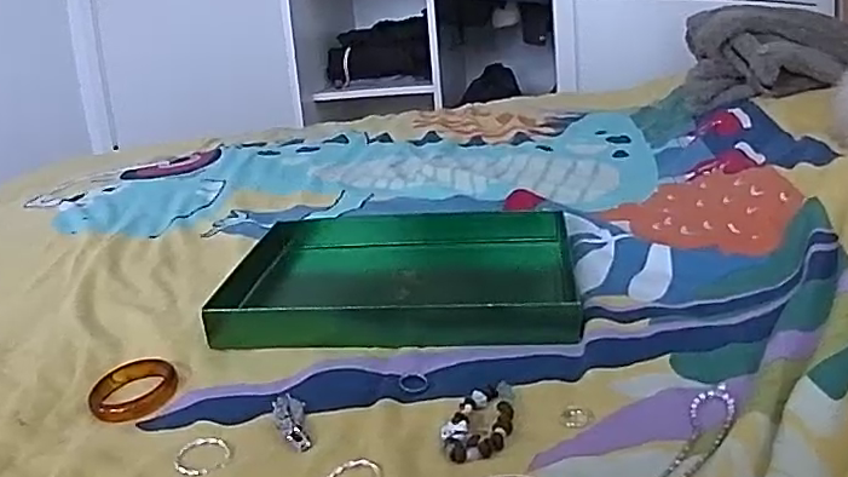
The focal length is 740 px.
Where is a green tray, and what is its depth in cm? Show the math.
Location: (356, 280)
Endpoints: (224, 284), (573, 276)
Apparent span = sqrt((573 - 224)^2 + (284 - 276)^2) = 349 px
Physical span: about 31.7 cm
Distance from the camera = focal length * physical span / apparent span = 740 * 31.7 / 349 = 67.2 cm
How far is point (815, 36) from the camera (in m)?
0.954
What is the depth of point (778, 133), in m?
0.824
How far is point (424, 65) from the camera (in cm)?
197.8
